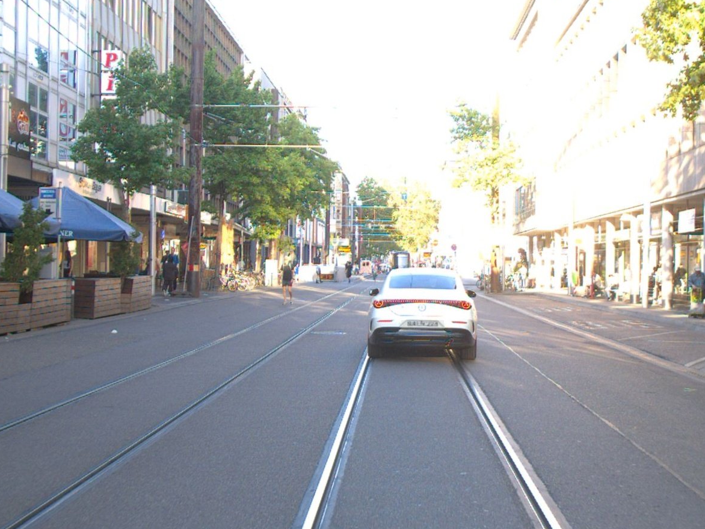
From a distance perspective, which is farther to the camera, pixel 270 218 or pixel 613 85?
pixel 270 218

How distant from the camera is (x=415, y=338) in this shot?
592 inches

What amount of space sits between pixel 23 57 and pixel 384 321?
23.4 m

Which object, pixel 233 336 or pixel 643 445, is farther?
pixel 233 336

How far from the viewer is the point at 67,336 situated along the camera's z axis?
20.0 m

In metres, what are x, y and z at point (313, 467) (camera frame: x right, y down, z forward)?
(-0.30, 1.47, 7.41)

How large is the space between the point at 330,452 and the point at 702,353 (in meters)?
12.6

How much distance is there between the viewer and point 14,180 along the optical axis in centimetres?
2872

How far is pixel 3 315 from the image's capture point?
19.2 meters

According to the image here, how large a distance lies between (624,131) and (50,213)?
28059mm

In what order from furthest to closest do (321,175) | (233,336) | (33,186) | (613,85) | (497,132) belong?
(321,175)
(497,132)
(613,85)
(33,186)
(233,336)

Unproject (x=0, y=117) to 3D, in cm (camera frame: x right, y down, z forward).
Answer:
(-916, -366, 2579)

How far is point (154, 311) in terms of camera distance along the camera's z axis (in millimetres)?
29648

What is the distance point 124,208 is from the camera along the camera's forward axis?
3660cm

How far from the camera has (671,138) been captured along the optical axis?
1381 inches

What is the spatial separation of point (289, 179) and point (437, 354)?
42.8m

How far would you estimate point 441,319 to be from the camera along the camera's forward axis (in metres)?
15.0

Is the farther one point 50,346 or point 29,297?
point 29,297

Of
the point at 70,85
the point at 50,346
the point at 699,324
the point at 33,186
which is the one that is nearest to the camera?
the point at 50,346

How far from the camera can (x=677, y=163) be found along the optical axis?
112 ft

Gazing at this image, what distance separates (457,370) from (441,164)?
46647 mm

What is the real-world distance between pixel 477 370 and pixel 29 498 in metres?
8.78

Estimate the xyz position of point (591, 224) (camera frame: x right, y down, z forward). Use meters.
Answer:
(12.90, -2.07, 51.99)
